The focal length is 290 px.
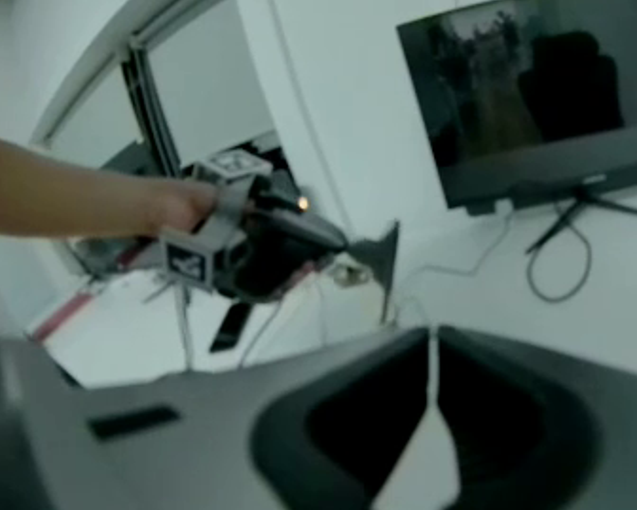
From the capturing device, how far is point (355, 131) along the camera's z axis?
0.731 m

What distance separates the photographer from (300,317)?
63.7 centimetres

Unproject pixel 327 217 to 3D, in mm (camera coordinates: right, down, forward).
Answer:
(23, -114, 891)

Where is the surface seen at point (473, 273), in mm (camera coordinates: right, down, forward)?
(282, 46, 489)

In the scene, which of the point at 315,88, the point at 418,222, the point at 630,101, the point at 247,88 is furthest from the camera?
the point at 247,88

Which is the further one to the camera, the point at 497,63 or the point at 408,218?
the point at 408,218

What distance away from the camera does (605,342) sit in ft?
0.810

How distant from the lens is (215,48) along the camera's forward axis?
0.966m

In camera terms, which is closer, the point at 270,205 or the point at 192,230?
the point at 192,230

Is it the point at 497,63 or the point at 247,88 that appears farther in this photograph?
the point at 247,88

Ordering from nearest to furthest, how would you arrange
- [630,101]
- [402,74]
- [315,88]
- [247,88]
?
[630,101] < [402,74] < [315,88] < [247,88]

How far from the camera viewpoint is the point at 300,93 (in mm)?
738

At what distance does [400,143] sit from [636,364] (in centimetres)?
68.6

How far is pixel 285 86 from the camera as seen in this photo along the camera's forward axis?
72.7 cm

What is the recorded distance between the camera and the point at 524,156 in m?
0.395

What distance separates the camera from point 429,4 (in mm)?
478

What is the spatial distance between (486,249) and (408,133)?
366 mm

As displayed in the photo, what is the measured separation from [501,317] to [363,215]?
551 mm

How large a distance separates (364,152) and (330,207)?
200 millimetres

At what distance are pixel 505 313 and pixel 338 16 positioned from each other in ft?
2.538

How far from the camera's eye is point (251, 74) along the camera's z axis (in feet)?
3.127

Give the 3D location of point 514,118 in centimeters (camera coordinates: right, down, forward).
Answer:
(31.8, -22.7, 36.3)

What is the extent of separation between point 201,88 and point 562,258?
133.5 centimetres
